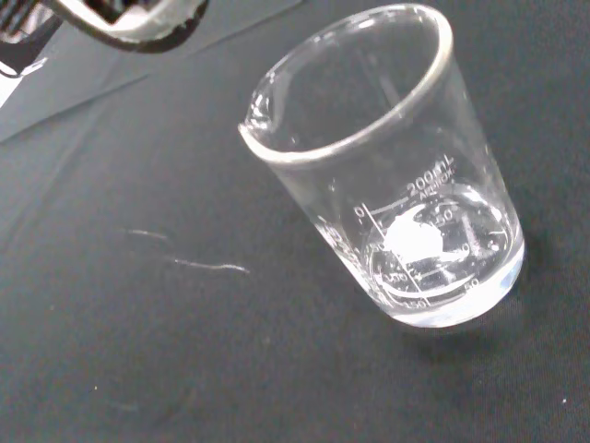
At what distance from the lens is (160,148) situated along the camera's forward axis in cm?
42.8

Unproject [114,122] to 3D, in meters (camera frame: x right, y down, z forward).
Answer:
(-0.163, -0.089, 0.505)

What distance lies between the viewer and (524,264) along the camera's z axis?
0.21 meters

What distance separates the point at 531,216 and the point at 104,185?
32.3 centimetres

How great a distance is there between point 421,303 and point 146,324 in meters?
0.17

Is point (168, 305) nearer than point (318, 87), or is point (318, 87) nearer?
point (318, 87)

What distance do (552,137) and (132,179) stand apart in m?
0.29

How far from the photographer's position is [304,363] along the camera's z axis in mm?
235

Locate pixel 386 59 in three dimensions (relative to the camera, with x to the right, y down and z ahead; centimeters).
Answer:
(3.0, -5.5, 19.0)

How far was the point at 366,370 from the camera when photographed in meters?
0.22

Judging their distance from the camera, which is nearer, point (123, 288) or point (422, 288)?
point (422, 288)

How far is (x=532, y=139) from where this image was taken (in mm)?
248

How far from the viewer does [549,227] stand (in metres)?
0.22

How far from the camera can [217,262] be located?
0.31 metres

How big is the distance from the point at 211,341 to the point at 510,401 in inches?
5.53

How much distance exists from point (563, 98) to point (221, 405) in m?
0.20

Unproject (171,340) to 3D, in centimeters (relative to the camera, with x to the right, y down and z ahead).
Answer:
(-6.3, 6.0, 28.6)

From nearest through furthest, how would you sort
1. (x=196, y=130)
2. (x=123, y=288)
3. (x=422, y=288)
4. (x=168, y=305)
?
(x=422, y=288), (x=168, y=305), (x=123, y=288), (x=196, y=130)

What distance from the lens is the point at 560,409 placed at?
0.572 ft

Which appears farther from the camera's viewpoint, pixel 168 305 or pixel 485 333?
pixel 168 305

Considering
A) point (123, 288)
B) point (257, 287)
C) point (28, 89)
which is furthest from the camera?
point (28, 89)

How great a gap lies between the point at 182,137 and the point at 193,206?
88 mm

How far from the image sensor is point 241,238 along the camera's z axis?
1.014 feet
